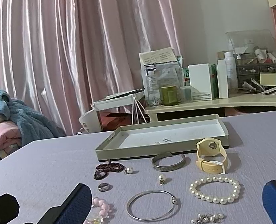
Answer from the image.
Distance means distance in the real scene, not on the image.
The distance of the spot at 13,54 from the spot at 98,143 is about 135 centimeters.
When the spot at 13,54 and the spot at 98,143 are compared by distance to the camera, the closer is the spot at 98,143.
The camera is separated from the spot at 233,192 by 24 centimeters.
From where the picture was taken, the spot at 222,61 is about 95 centimeters away.
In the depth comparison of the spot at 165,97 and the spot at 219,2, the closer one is the spot at 165,97.
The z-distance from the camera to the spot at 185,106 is 94 centimeters.
